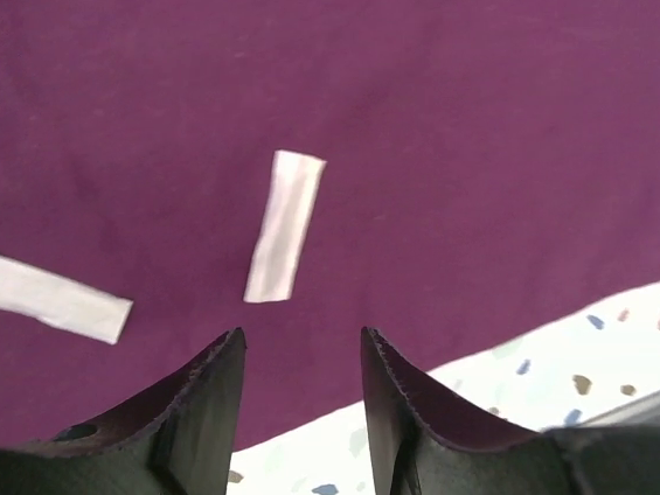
(1) What's the distance to pixel column 652, row 382 from the camera position? Answer in centimetres.
Solution: 30.0
(2) Pixel column 315, row 385 vs pixel column 289, row 91: is the first one nearer the camera?
Solution: no
(3) For the log: distance between pixel column 315, row 385 and pixel column 625, row 252? Answer in centimetres.
Solution: 19.1
